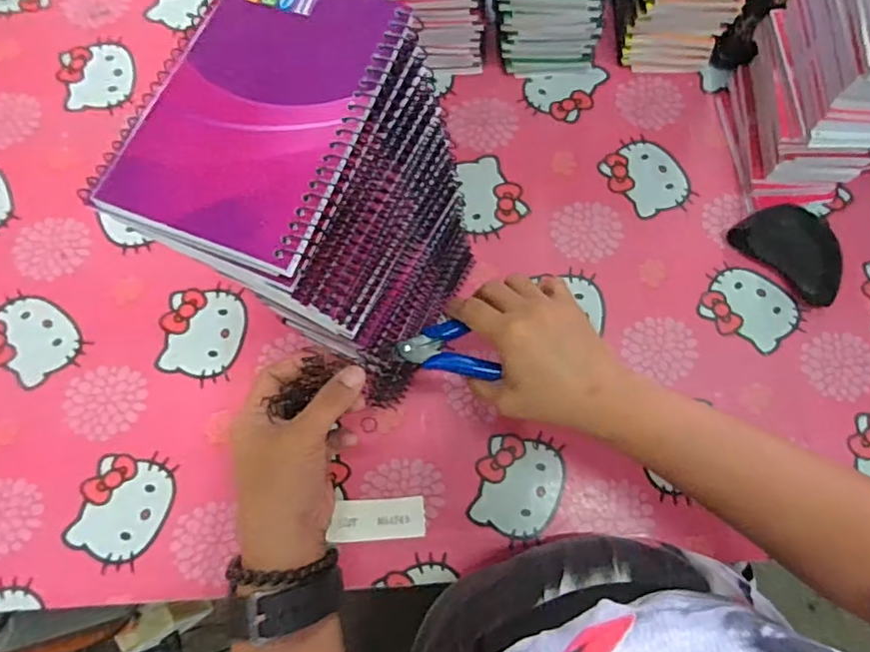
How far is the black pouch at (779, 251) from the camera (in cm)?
52.2
